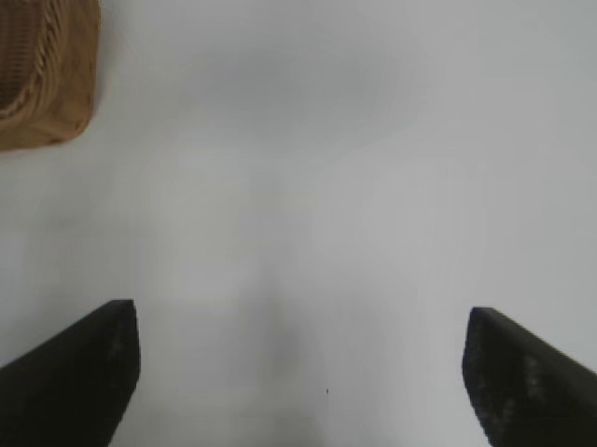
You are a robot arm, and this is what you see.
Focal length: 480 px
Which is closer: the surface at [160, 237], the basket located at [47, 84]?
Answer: basket located at [47, 84]
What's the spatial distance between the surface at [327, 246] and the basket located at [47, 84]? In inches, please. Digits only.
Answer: 7.9
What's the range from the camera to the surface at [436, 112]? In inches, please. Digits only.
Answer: 13.8
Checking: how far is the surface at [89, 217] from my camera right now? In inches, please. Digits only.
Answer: 13.4
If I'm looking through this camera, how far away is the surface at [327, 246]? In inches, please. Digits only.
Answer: 12.7
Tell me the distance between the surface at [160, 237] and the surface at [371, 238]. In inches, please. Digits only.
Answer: 5.7
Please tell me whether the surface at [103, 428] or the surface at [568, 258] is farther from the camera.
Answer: surface at [568, 258]
